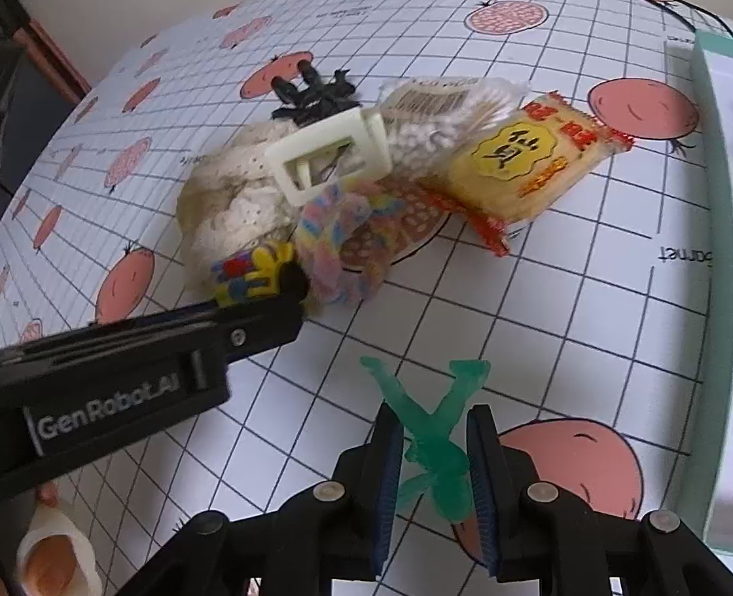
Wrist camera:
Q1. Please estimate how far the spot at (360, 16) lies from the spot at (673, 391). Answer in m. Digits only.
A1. 0.390

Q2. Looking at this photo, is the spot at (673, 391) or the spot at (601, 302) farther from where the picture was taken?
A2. spot at (601, 302)

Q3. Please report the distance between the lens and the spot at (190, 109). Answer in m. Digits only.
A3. 0.354

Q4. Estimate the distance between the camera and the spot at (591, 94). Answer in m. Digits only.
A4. 0.191

